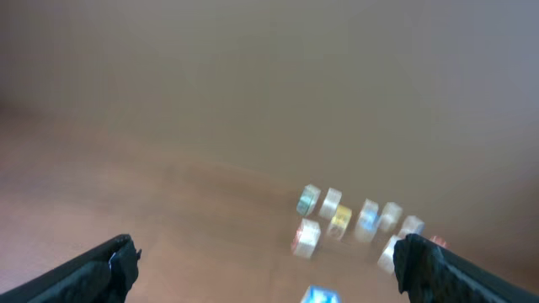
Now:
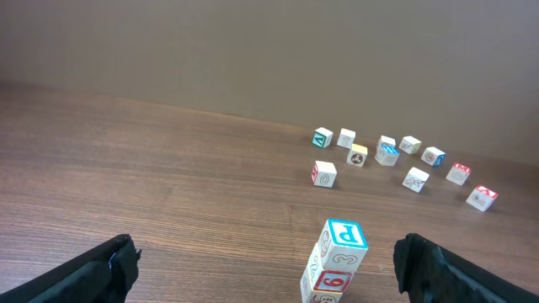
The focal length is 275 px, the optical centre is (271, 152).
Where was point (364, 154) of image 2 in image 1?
[343, 228]
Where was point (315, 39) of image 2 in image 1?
[311, 114]
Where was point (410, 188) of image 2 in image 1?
[384, 268]
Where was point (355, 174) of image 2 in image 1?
[334, 246]
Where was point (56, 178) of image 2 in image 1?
[39, 212]
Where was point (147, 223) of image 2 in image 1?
hidden
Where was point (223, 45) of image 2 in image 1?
[227, 105]
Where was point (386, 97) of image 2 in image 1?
[368, 174]
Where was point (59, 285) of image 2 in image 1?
on the gripper
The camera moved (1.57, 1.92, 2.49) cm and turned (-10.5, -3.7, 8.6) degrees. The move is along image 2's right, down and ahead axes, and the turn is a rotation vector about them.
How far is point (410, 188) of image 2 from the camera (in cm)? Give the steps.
In image 1: (384, 268)
Lens distortion: small
Without the rotation = (384, 268) rotated by (10.5, 3.7, -8.6) degrees = (411, 196)
Shift in y = 196 - 188 = 8 px, too small to triangulate
Depth by eye ~ 48.4 cm
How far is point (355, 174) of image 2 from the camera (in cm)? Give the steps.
In image 1: (334, 246)
Lens distortion: small
Without the rotation = (334, 246) rotated by (10.5, 3.7, -8.6) degrees = (359, 182)
Shift in y = 182 - 174 = 8 px, too small to triangulate
Depth by eye ~ 49.4 cm
